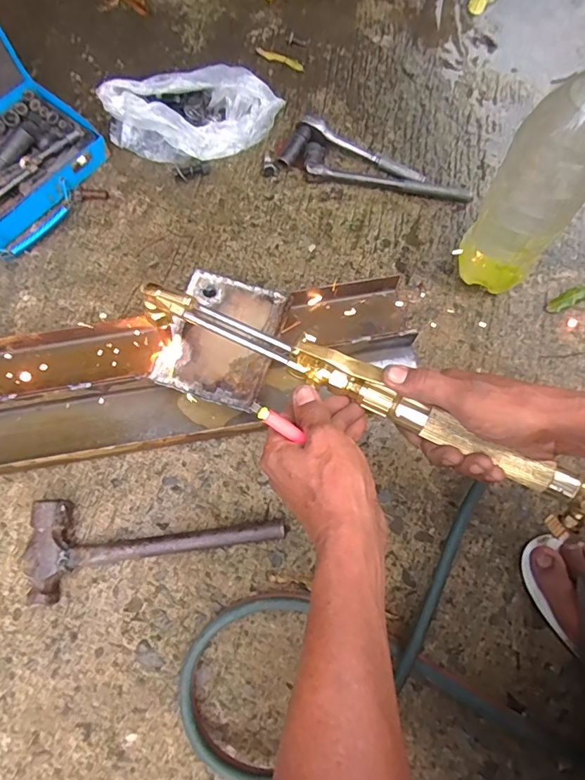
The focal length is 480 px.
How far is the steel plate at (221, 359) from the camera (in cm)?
54.9
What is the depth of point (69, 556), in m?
0.496
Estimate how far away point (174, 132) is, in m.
0.658
